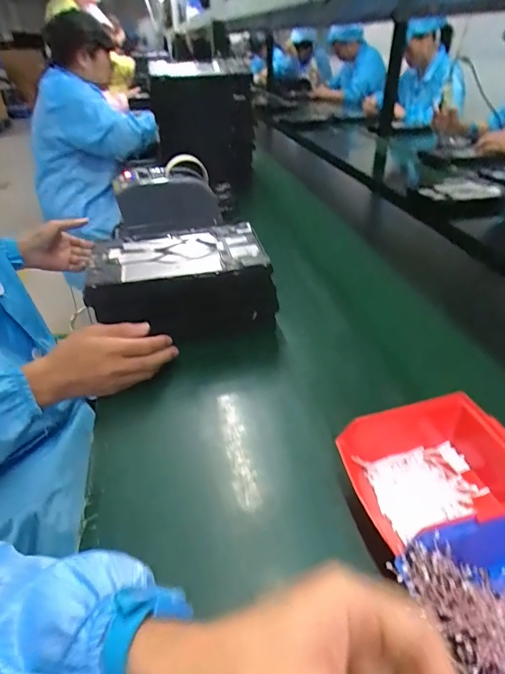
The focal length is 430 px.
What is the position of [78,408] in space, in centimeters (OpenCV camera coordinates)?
(-27.8, 11.5, 69.1)

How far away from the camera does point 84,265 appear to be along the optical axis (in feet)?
2.984

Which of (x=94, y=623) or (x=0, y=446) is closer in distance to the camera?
(x=94, y=623)

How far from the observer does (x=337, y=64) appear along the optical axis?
236.5 cm

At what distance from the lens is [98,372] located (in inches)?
19.65

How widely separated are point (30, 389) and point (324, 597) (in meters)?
0.407

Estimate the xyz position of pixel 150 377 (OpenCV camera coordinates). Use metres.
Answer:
(-0.128, 0.051, 0.542)

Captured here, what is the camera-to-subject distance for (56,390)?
50.5cm

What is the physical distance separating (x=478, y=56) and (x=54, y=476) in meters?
1.594

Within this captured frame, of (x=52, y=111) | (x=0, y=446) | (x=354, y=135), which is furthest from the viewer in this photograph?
(x=354, y=135)

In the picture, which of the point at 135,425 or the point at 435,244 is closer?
the point at 135,425

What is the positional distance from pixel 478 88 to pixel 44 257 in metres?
1.398

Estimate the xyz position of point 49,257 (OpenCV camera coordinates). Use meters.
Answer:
(-0.402, -0.158, 0.855)

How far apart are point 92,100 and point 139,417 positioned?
1.254 metres

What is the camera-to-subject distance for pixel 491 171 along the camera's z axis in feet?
4.122

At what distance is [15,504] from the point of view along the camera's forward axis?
23.54 inches

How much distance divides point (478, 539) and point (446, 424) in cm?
12.3

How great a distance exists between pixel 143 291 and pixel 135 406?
14.8 cm

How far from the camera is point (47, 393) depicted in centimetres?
49.5

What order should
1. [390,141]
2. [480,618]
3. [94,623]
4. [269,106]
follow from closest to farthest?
[94,623], [480,618], [390,141], [269,106]

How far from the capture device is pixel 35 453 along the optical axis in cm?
64.7

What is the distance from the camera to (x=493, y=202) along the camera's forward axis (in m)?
1.106

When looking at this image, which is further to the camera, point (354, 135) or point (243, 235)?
point (354, 135)
